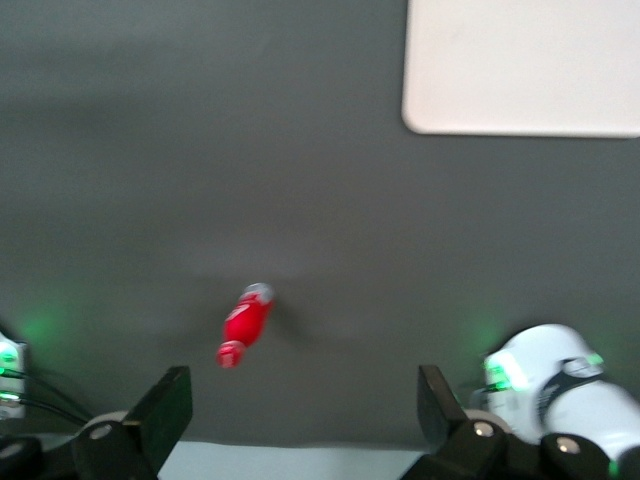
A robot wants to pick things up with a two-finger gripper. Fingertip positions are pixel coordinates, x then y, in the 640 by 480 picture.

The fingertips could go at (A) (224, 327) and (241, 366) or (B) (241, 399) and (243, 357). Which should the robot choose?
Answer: A

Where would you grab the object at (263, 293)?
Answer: [[217, 335], [252, 354]]

